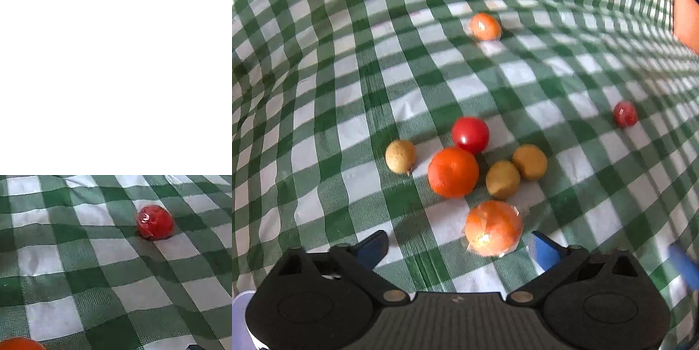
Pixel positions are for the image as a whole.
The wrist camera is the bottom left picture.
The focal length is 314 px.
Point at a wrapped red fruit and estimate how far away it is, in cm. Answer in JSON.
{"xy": [154, 222], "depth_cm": 26.0}
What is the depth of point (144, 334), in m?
0.179
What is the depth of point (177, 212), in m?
0.295
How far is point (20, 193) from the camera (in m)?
0.303
